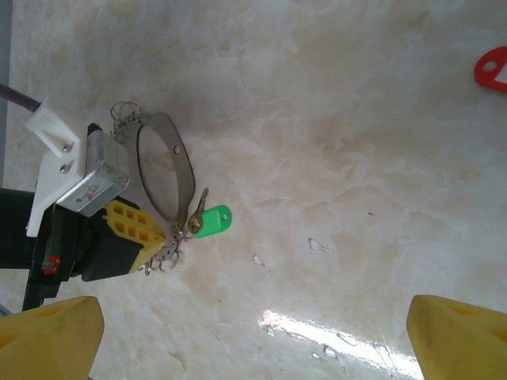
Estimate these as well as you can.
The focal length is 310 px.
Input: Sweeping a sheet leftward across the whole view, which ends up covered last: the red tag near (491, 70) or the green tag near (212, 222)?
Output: the green tag
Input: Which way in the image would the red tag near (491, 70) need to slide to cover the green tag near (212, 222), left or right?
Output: left
